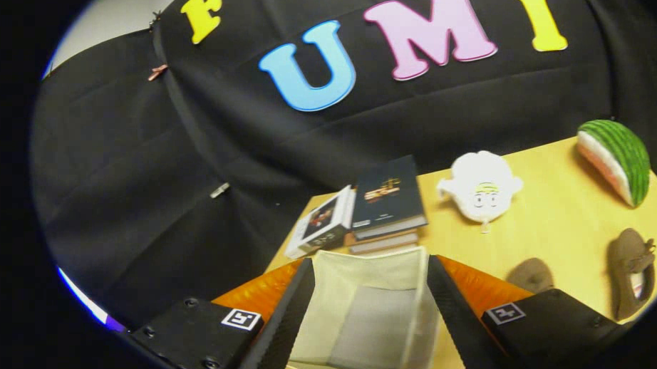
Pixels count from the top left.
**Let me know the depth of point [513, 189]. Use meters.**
About 0.402 m.

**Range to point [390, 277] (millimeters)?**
About 388 mm.

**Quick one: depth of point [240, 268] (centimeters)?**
About 107.1 cm.

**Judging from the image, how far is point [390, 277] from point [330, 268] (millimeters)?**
About 114 mm.

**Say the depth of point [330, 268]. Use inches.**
About 16.6 in.

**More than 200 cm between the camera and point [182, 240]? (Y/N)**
N.

